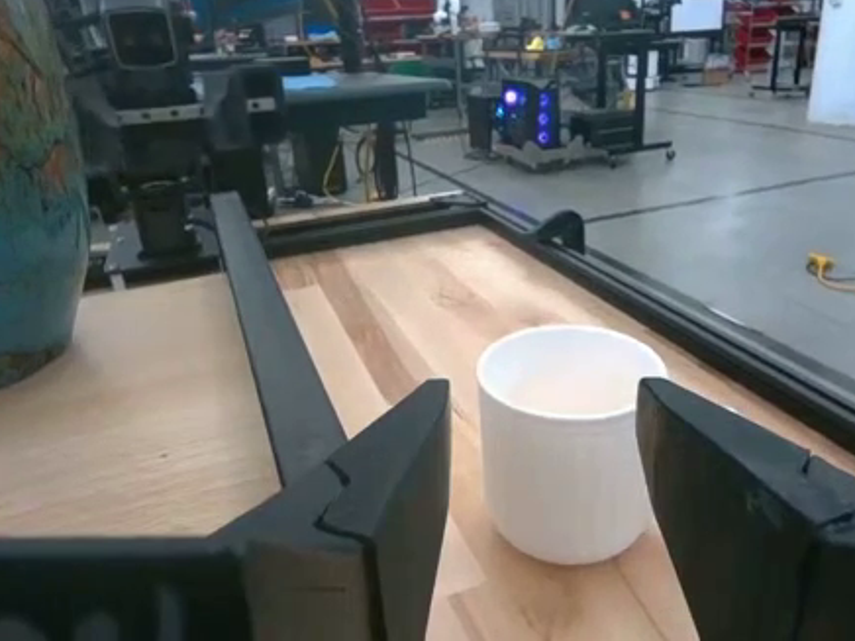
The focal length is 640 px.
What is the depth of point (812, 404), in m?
0.40
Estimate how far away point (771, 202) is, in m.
3.85
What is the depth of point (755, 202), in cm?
386.1
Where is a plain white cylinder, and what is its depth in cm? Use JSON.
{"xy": [565, 483], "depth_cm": 28.0}
